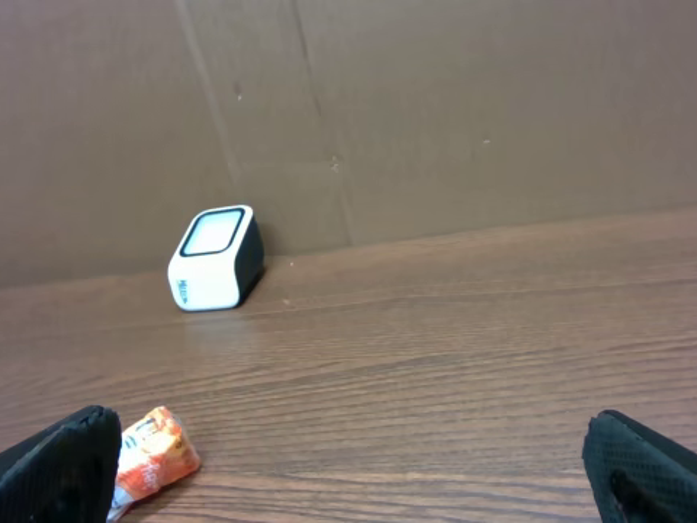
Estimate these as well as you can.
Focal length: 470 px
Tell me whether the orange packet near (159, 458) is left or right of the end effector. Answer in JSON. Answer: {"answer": "left"}
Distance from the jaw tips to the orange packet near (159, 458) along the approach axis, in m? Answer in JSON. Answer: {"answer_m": 0.157}
